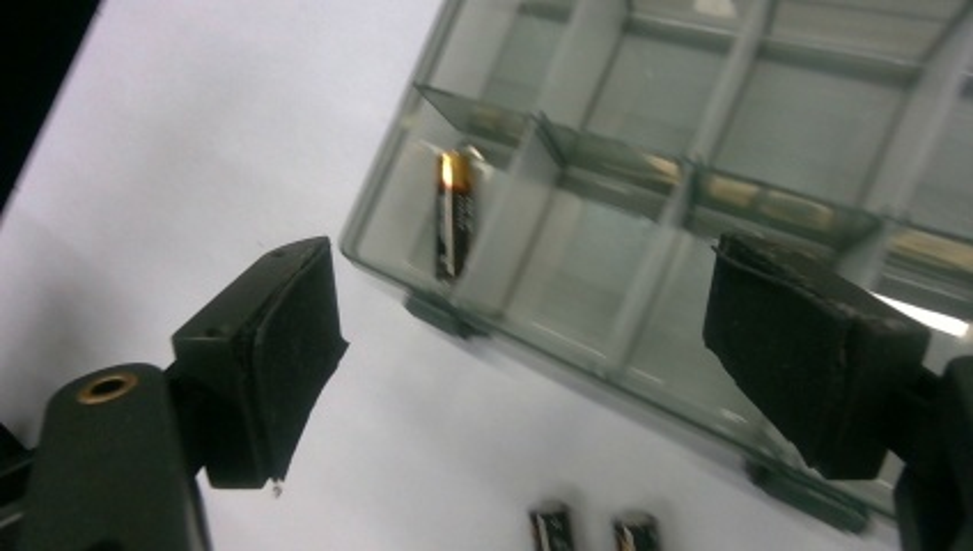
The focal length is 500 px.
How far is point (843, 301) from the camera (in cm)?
7.1
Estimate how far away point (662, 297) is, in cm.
17.0
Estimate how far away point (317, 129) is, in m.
0.241
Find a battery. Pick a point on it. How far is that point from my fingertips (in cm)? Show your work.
Where the fingertips would meet: pixel (525, 304), depth ≈ 11.2 cm
Battery: pixel (636, 524), depth ≈ 15.3 cm
Ahead = object depth - fingertip depth = 15.3 - 11.2 = 4.1 cm
Right of the fingertips ≈ 3.8 cm
Down from the fingertips ≈ 7.0 cm
Total distance = √(ahead² + right² + down²) = √(4.1² + 3.8² + 7.0²) = 9.0 cm
